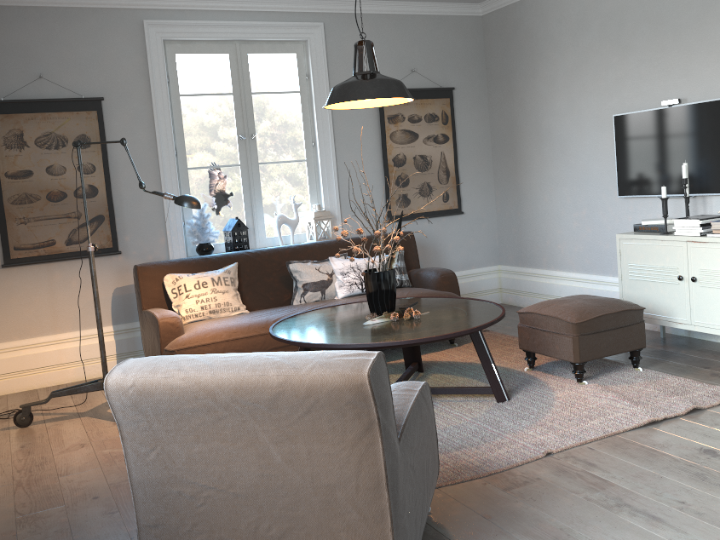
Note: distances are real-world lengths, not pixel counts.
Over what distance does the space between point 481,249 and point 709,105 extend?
263 centimetres

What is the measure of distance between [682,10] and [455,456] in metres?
3.39

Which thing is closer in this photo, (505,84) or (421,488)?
(421,488)

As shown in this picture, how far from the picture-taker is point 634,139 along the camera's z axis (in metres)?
5.33

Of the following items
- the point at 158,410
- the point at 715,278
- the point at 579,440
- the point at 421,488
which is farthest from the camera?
the point at 715,278

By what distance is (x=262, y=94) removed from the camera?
6009mm

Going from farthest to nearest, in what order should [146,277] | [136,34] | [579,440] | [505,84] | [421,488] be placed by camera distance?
[505,84]
[136,34]
[146,277]
[579,440]
[421,488]

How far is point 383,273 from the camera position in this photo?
13.4 ft

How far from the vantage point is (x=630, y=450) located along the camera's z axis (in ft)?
10.7

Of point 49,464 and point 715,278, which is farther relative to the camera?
point 715,278

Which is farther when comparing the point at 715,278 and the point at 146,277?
the point at 146,277

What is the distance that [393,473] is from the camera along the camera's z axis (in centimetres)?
209

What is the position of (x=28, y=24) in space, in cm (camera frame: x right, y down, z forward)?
(-229, -170, 521)

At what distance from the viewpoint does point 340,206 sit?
6.32 metres

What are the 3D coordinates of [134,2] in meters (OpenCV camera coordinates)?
(-1.64, -1.95, 5.47)

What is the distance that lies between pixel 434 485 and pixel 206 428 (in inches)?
35.4

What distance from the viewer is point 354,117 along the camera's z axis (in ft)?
20.7

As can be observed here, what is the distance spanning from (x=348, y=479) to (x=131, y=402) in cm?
64

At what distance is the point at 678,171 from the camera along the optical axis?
503cm

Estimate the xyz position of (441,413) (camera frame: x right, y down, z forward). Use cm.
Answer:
(43, 75, 395)

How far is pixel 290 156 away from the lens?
615 cm

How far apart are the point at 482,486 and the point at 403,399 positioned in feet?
2.67

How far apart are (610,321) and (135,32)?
3.89 metres
